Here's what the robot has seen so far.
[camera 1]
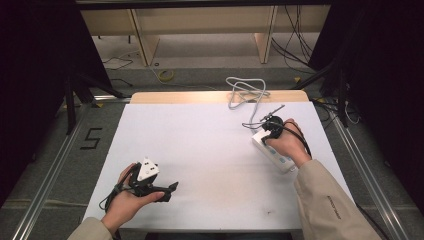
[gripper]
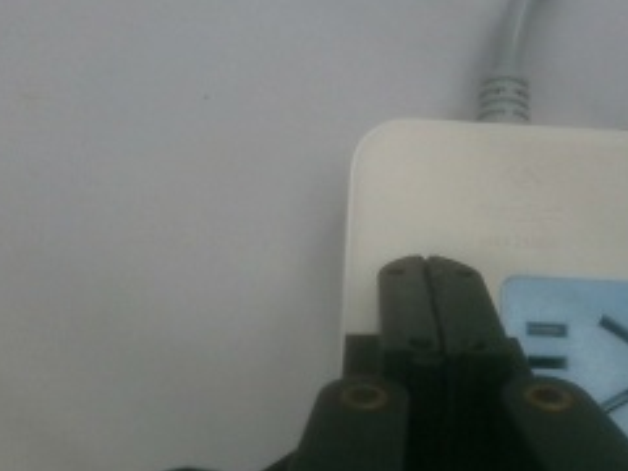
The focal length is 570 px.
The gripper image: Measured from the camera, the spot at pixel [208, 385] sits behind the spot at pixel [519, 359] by 6.4 cm.
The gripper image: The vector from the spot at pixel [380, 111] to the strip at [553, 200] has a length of 5.6 cm.
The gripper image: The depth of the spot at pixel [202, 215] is 14.8 cm.
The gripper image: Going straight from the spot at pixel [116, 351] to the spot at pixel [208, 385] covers 2.4 cm.
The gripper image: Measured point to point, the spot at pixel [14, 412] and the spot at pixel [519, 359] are 12.2 cm apart.
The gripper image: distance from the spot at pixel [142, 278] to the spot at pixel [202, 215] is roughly 2.1 cm
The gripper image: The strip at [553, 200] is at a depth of 11.3 cm.
